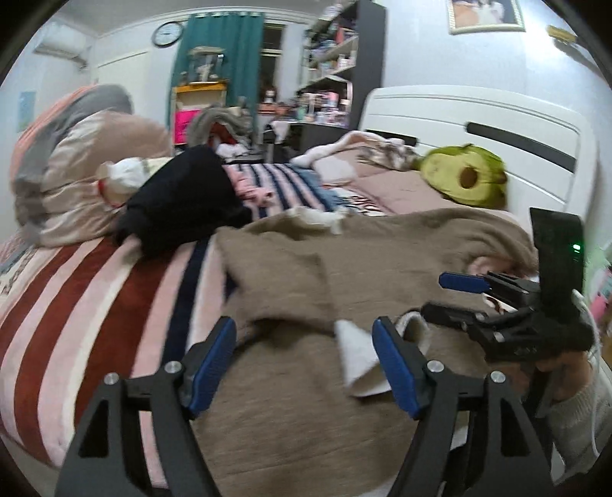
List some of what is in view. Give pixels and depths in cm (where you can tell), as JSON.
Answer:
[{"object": "black garment", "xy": [183, 199], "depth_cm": 40.0}, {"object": "brown garment", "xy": [344, 260], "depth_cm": 42.4}, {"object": "bundled quilt", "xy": [77, 172]}, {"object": "teal curtain", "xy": [239, 57]}, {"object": "wall clock", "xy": [167, 33]}, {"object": "cuff", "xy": [355, 355], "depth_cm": 19.9}]

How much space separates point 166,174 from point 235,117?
6.018 ft

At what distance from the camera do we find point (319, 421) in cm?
17.4

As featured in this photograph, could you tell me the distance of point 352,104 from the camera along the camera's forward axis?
4.650 ft

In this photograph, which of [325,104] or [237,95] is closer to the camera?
[325,104]

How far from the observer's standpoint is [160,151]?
0.590 metres

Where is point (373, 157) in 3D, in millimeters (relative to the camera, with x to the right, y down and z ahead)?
(307, -448, 949)

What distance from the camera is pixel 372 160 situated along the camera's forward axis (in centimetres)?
95.2

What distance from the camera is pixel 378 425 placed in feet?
0.527

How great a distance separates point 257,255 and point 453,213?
1.530ft

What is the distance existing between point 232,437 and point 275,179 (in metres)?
1.001

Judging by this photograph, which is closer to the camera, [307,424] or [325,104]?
[307,424]

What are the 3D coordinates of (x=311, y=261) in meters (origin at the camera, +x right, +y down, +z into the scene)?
(0.010, 0.006, 0.362)

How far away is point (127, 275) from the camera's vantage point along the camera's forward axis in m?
0.319

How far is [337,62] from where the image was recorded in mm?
1486

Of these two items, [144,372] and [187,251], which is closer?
[144,372]

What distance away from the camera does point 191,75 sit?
1.918 meters

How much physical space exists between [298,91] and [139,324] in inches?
123.06
